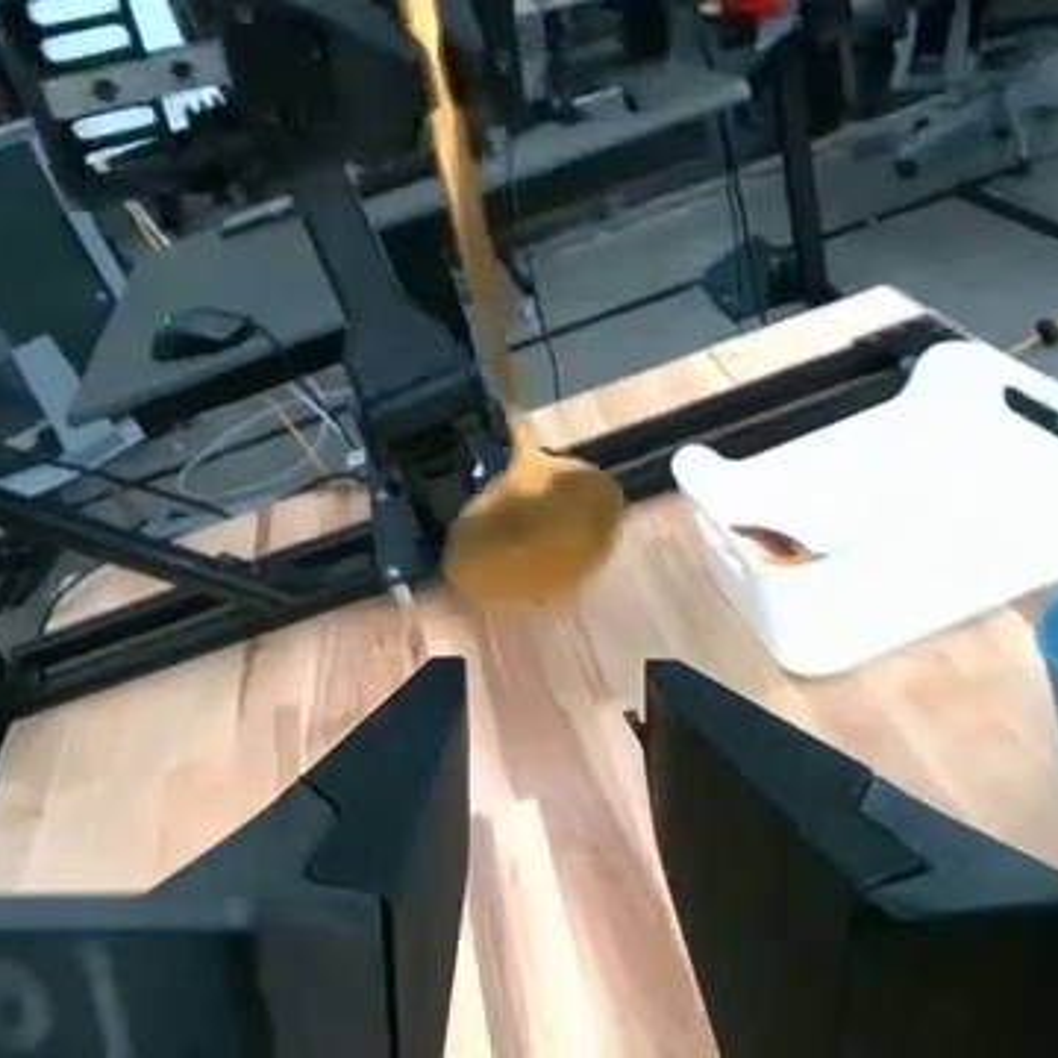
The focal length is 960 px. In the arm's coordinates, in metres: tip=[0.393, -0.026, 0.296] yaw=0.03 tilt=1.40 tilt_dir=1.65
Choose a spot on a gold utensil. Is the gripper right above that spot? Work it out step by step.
Gold utensil: at (533, 530)
Where the gripper would land: below the picture
Offset right in the picture: about -0.012 m
Offset up in the picture: about 0.119 m
Picture right, in the arm's axes = (cos(yaw), sin(yaw)) = (cos(0.03), sin(0.03)) = (1.000, 0.030)
Picture up, in the arm's axes = (-sin(yaw), cos(yaw)) = (-0.030, 1.000)
Move = offset right * picture right + offset up * picture up = -0.012 * (1.000, 0.030) + 0.119 * (-0.030, 1.000) = (-0.016, 0.119) m
Goal = tip + move = (0.393, -0.026) + (-0.016, 0.119) = (0.377, 0.093) m
Distance to move = sqrt((-0.016)^2 + 0.119^2) = 0.120 m
Lined up (within 0.02 m)? 0.120 >= 0.02, so no
